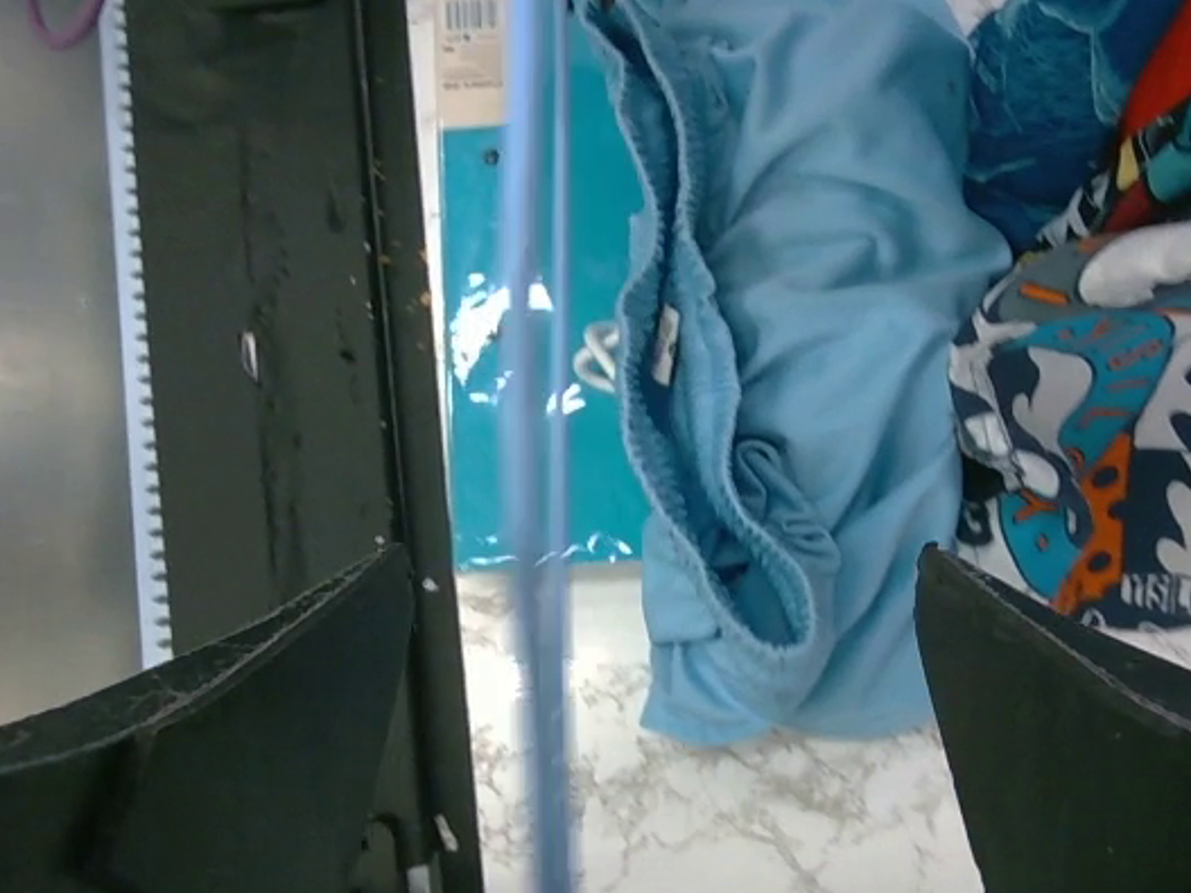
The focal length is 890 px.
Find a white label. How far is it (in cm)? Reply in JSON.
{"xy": [468, 10], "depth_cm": 43.1}
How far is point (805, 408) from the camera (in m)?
0.36
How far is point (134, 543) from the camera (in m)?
0.43
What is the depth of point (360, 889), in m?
0.41
